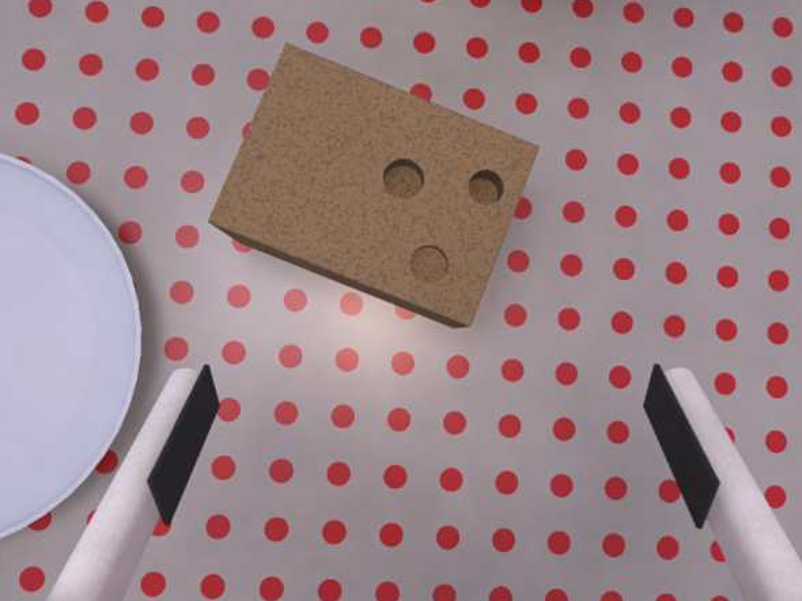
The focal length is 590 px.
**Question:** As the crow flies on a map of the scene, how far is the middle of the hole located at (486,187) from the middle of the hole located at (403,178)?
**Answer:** Approximately 2.7 centimetres

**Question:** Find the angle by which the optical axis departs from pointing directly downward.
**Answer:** Approximately 4 deg

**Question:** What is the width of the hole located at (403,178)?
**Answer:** Approximately 1.3 centimetres

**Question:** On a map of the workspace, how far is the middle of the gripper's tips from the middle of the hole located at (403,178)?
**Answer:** Approximately 6.2 centimetres

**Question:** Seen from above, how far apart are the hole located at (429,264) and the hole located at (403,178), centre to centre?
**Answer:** Approximately 2.9 centimetres

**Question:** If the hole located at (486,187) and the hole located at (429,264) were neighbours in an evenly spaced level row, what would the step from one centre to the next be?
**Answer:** Approximately 3.1 centimetres

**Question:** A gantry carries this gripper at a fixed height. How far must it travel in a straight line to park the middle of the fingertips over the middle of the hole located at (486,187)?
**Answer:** Approximately 6.3 centimetres

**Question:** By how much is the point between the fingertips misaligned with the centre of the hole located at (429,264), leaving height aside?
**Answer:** Approximately 3.5 centimetres

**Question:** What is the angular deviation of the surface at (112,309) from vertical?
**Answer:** Approximately 69 deg

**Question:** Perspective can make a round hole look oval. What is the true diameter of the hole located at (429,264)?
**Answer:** Approximately 1.2 centimetres

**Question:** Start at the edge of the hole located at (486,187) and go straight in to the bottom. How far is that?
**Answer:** Approximately 1.0 centimetres

